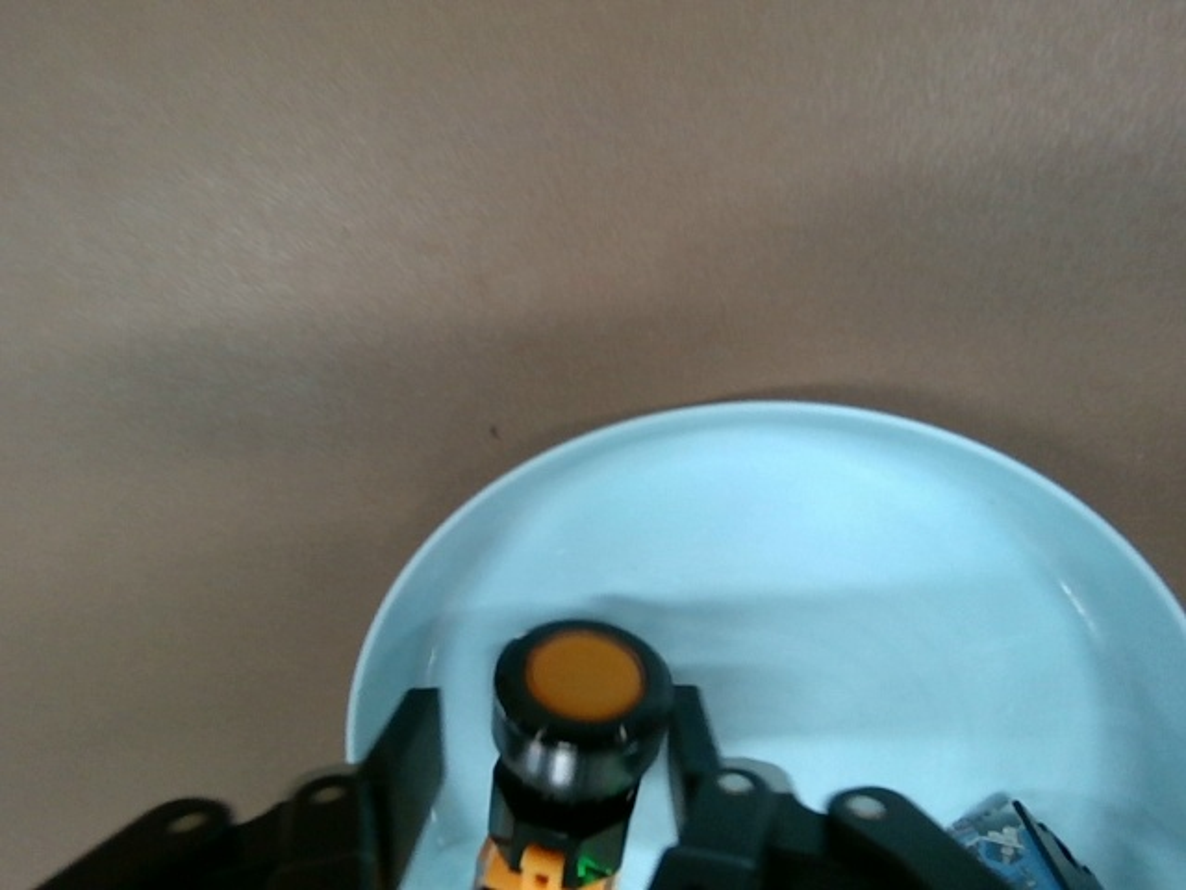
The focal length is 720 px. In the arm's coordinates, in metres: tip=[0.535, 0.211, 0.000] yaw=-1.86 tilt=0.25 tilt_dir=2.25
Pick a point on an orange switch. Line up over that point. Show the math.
Orange switch: at (579, 690)
Where the gripper would land: (553, 724)
Offset right in the image ≈ 0.010 m
Offset up in the image ≈ 0.023 m
Image right, in the arm's axes = (cos(yaw), sin(yaw)) = (cos(-1.86), sin(-1.86)) = (-0.285, -0.958)
Image up, in the arm's axes = (-sin(yaw), cos(yaw)) = (0.958, -0.285)
Move = offset right × image right + offset up × image up = 0.010 × (-0.285, -0.958) + 0.023 × (0.958, -0.285) = (0.019, -0.016) m
Goal = tip + move = (0.535, 0.211) + (0.019, -0.016) = (0.554, 0.195) m
Distance to move = √(0.019² + (-0.016)²) = 0.025 m
Lined up to begin with (within 0.02 m)? 0.025 ≥ 0.02, so no
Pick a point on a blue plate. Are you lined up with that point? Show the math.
Blue plate: at (890, 557)
Where the gripper would land: (553, 724)
Offset right in the image ≈ 0.070 m
Offset up in the image ≈ 0.045 m
Image right, in the arm's axes = (cos(yaw), sin(yaw)) = (cos(-1.86), sin(-1.86)) = (-0.285, -0.958)
Image up, in the arm's axes = (-sin(yaw), cos(yaw)) = (0.958, -0.285)
Move = offset right × image right + offset up × image up = 0.070 × (-0.285, -0.958) + 0.045 × (0.958, -0.285) = (0.023, -0.080) m
Goal = tip + move = (0.535, 0.211) + (0.023, -0.080) = (0.558, 0.131) m
Distance to move = √(0.023² + (-0.080)²) = 0.083 m
Lined up (within 0.02 m)? 0.083 ≥ 0.02, so no
